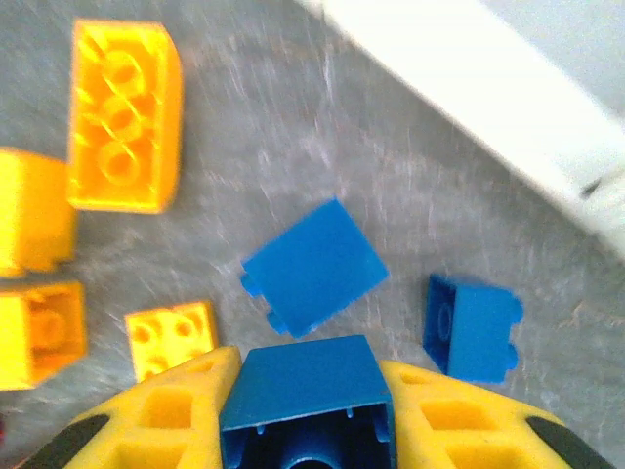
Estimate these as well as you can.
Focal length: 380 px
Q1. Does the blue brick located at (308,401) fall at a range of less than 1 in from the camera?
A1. no

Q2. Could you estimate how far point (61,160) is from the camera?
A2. 6.2 in

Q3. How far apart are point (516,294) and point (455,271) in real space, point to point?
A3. 1.1 in

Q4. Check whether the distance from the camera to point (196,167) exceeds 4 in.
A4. yes

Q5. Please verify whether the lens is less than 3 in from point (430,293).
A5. no

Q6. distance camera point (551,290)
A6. 6.1 in

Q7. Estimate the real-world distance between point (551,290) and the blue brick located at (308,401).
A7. 5.3 in

